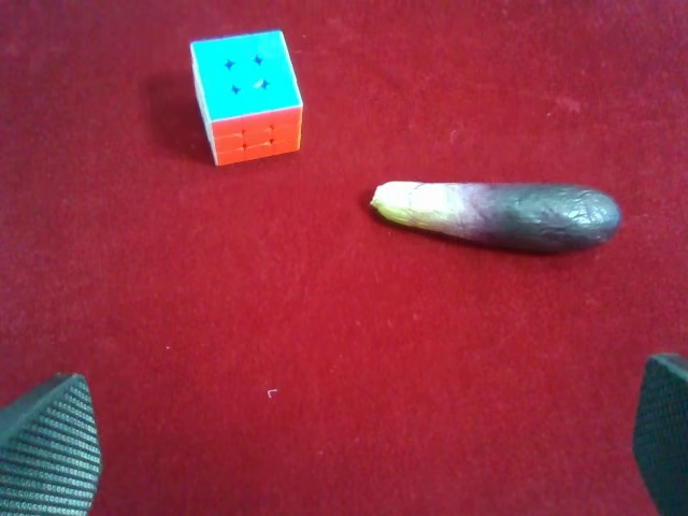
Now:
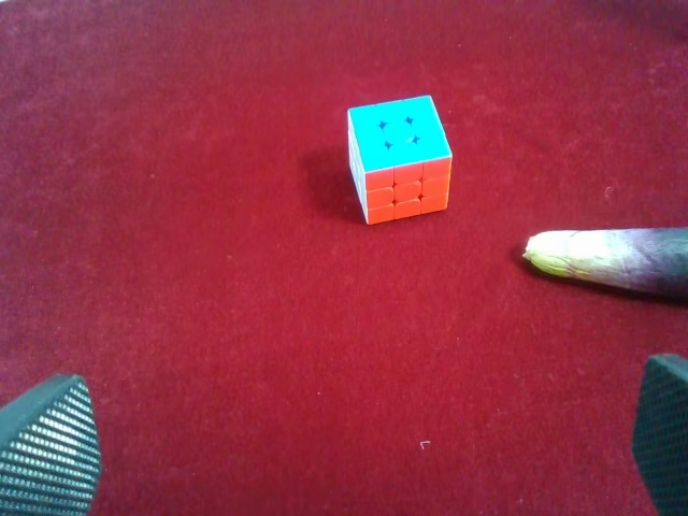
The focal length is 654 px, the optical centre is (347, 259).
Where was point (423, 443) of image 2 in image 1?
[270, 391]
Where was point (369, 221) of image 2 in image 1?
[218, 163]
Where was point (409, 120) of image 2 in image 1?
[258, 60]
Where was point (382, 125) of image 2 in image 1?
[229, 64]
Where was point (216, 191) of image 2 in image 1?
[46, 122]
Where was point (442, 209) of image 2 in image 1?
[294, 150]
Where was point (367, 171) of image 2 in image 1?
[213, 119]
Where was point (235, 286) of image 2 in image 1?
[74, 234]
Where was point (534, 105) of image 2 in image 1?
[390, 35]
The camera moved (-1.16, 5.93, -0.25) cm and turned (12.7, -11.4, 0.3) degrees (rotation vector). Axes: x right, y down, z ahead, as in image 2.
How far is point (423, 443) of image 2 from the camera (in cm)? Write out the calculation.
Match in image 1: (270, 391)
Lens distortion: small
With the camera's turn undone = (270, 391) rotated by (-12.7, 11.4, -0.3) degrees = (401, 551)
Shift in y = 551 - 443 = 108 px
Pixels from centre = 551 - 259 = 292 px
Depth = (focal length × move down - pixels from centre × move ahead) / shift = (654 × 5.93 - 292 × (-0.25)) / 108 = (3878.22 - (-73)) / 108 = 3951.22 / 108 = 36.6 cm
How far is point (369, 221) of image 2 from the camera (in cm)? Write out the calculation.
Match in image 1: (218, 163)
Lens distortion: small
With the camera's turn undone = (218, 163) rotated by (-12.7, 11.4, -0.3) degrees = (351, 310)
Shift in y = 310 - 221 = 89 px
Pixels from centre = 310 - 259 = 51 px
Depth = (focal length × move down - pixels from centre × move ahead) / shift = (654 × 5.93 - 51 × (-0.25)) / 89 = (3878.22 - (-12.75)) / 89 = 3890.97 / 89 = 43.7 cm
